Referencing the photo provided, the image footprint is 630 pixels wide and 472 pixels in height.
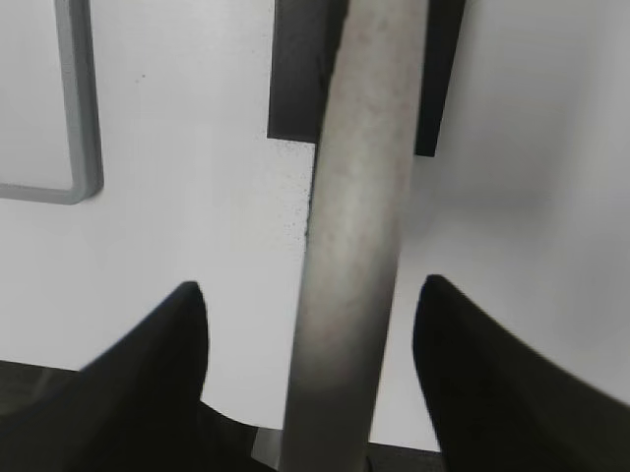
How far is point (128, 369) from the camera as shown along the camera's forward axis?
8.1 centimetres

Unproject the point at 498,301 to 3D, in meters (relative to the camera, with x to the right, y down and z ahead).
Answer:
(0.094, 0.043, 0.253)

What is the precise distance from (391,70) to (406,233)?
16.5cm

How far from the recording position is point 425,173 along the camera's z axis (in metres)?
0.229

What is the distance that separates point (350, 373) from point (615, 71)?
18.8 cm

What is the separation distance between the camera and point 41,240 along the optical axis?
0.257 meters

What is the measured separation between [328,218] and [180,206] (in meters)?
0.170

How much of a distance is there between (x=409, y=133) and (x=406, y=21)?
19mm

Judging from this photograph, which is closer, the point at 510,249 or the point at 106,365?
the point at 106,365

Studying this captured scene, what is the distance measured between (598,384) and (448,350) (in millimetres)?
220

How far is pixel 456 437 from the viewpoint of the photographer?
0.326ft

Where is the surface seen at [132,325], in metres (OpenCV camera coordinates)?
(-0.104, 0.061, 0.275)

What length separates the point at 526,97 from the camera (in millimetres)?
212

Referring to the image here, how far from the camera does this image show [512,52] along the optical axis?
20.5 cm

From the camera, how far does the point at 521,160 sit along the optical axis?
22.3cm

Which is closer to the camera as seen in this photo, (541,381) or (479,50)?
(541,381)

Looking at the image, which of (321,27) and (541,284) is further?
(541,284)

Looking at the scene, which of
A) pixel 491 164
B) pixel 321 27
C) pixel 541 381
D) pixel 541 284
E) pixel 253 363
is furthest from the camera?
pixel 253 363

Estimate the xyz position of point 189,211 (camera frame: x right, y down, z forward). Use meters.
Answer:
(-0.065, -0.003, 0.245)

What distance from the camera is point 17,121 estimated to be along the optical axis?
227 mm

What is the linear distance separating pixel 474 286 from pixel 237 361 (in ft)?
0.457

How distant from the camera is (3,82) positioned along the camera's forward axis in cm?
22.0

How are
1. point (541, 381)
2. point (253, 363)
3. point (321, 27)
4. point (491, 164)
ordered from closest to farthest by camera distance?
point (541, 381), point (321, 27), point (491, 164), point (253, 363)
